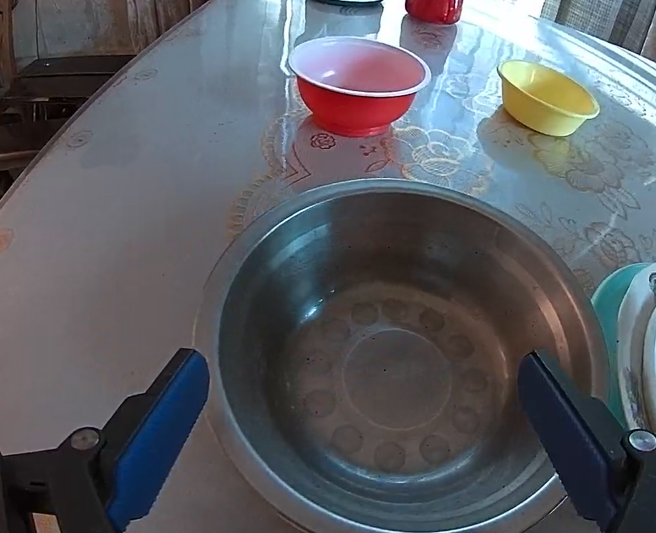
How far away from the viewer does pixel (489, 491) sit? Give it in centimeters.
13.8 cm

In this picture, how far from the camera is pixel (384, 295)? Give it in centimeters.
22.8 cm

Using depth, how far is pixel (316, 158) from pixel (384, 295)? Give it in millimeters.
131 mm

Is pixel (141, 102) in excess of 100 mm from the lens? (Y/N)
Y

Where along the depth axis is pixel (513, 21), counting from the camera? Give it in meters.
0.610 m

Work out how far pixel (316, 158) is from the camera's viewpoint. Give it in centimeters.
30.7 cm

